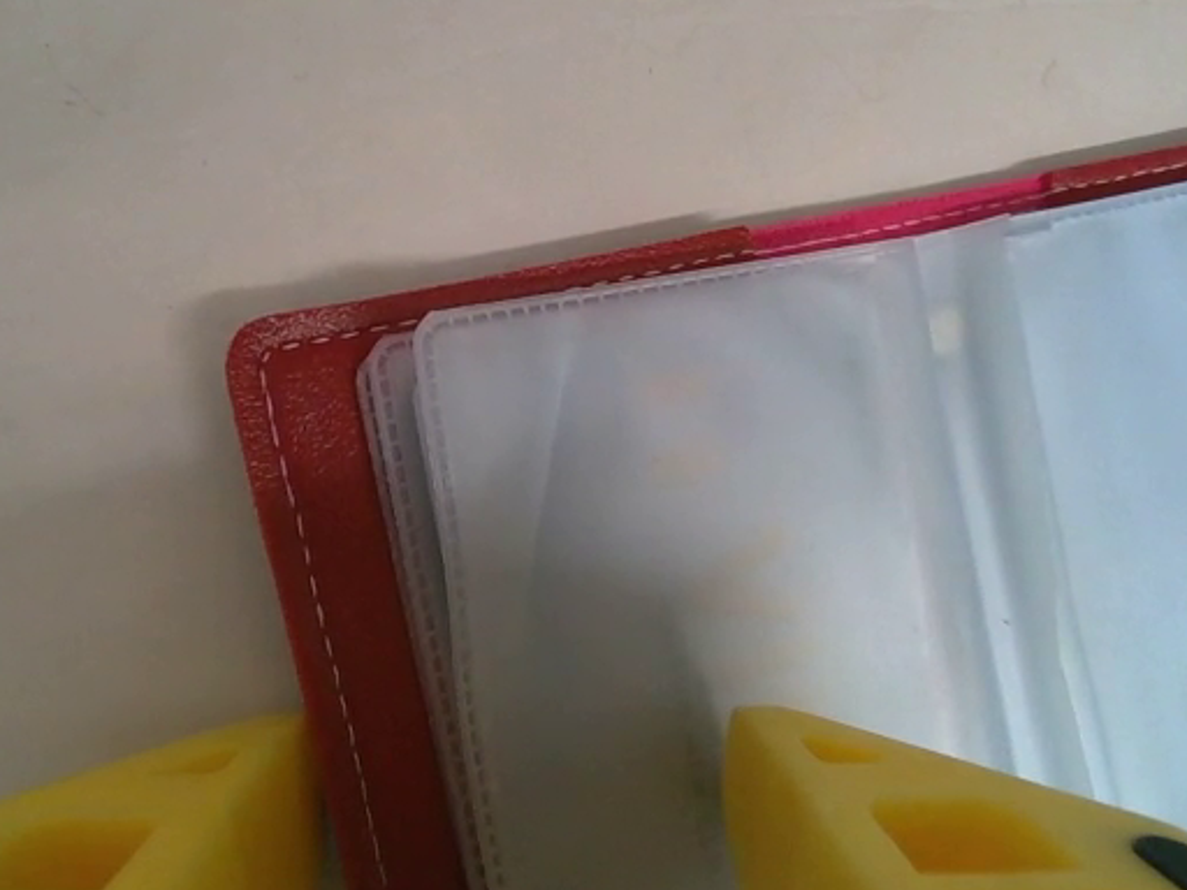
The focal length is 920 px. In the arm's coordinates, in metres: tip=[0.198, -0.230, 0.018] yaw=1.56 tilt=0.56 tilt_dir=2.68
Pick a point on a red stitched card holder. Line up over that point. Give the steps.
Red stitched card holder: at (295, 362)
Going straight down, the gripper lands at: (516, 749)
Gap right in the image ≈ -0.022 m
Gap up in the image ≈ 0.040 m
Image right, in the arm's axes = (cos(yaw), sin(yaw)) = (cos(1.56), sin(1.56)) = (0.011, 1.000)
Image up, in the arm's axes = (-sin(yaw), cos(yaw)) = (-1.000, 0.011)
Move = gap right × image right + gap up × image up = -0.022 × (0.011, 1.000) + 0.040 × (-1.000, 0.011) = (-0.040, -0.022) m
New position = tip + move = (0.198, -0.230) + (-0.040, -0.022) = (0.158, -0.252) m
Length of the move = √((-0.040)² + (-0.022)²) = 0.046 m
Lined up before moving (within 0.02 m)? 0.046 ≥ 0.02, so no
